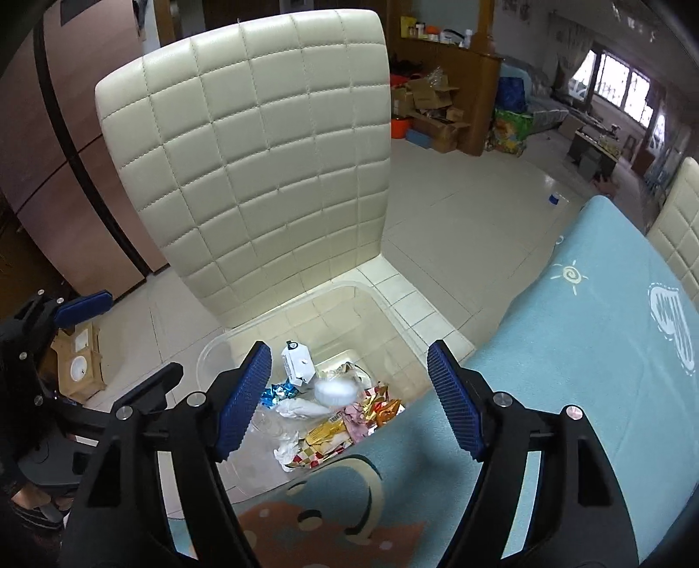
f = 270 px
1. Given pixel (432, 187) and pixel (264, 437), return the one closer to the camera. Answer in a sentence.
Of pixel (432, 187) and pixel (264, 437), the lower depth value goes to pixel (264, 437).
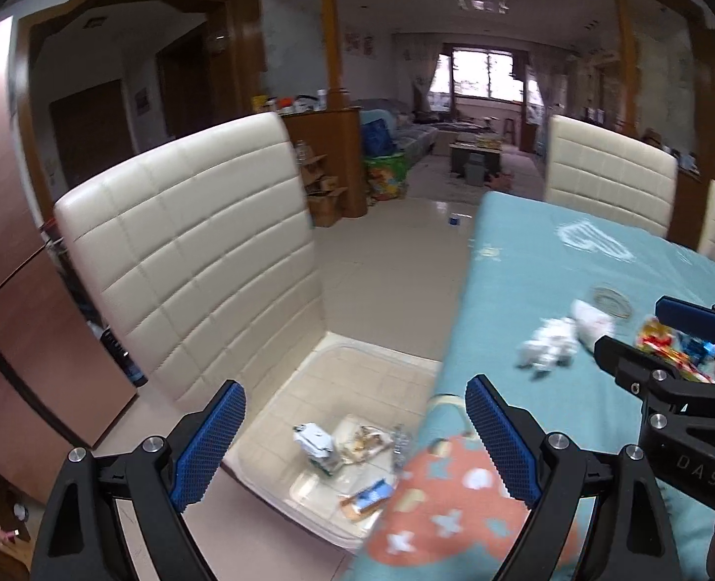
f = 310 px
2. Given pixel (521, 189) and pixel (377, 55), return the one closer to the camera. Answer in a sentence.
Of pixel (521, 189) and pixel (377, 55), the lower depth value goes to pixel (521, 189).
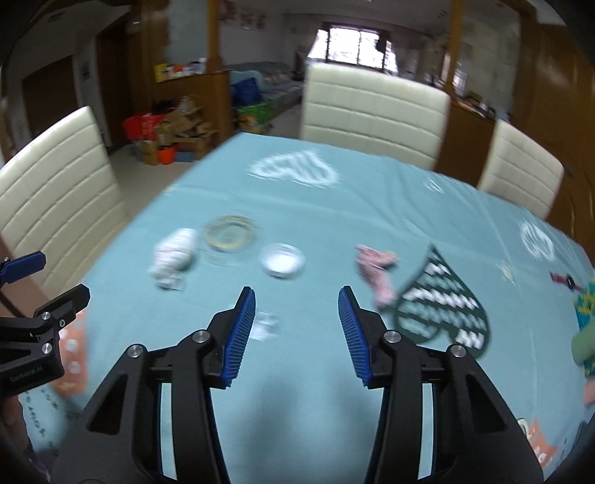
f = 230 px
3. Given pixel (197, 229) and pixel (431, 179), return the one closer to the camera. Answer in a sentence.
Of pixel (197, 229) and pixel (431, 179), the lower depth value goes to pixel (197, 229).
